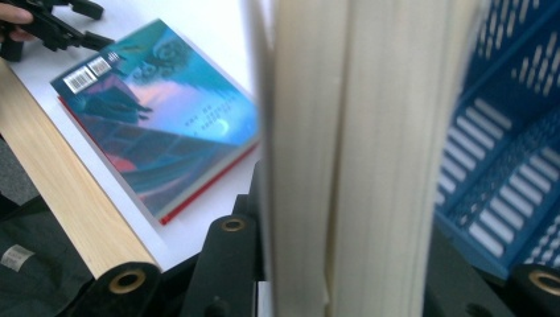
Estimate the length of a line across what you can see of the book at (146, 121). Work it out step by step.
True span ≈ 17.2 cm
Edge pixels: (104, 155), (217, 68)
Apparent span = √((217 - 104)² + (155 - 68)²) = 143 px
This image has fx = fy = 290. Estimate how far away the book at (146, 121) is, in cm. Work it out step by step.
Distance = focal length · true span / apparent span = 290 · 17.2 / 143 = 34.9 cm
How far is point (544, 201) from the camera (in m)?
0.36
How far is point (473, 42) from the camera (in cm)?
38.6
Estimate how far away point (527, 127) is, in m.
0.38
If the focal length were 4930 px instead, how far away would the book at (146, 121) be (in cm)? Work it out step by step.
Distance = focal length · true span / apparent span = 4930 · 17.2 / 143 = 593.0 cm
